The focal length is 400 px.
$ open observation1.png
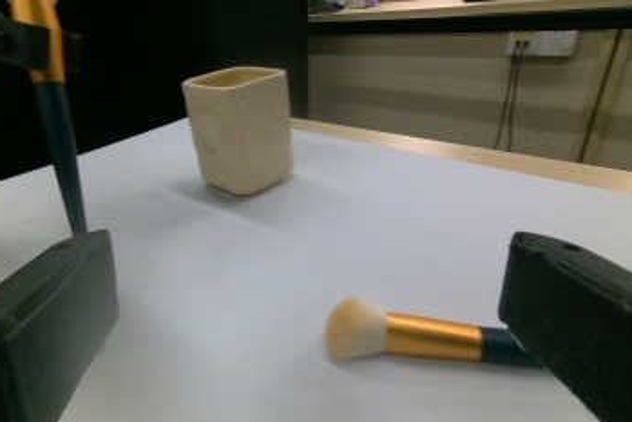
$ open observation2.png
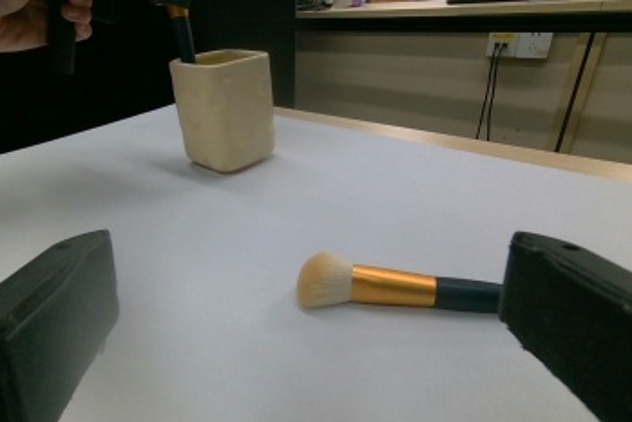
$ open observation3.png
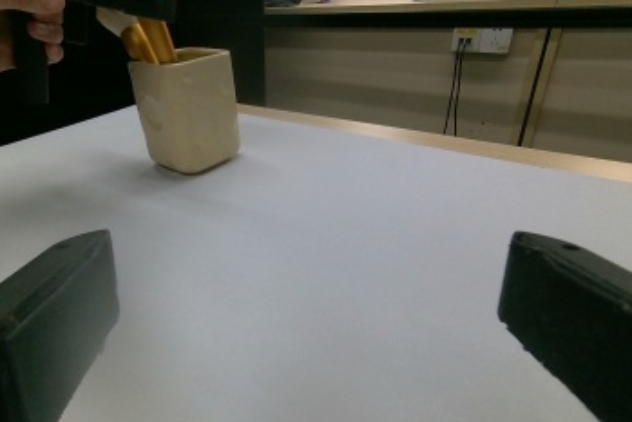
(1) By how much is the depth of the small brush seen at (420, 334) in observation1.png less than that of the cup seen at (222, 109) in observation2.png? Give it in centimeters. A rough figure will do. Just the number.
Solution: 17
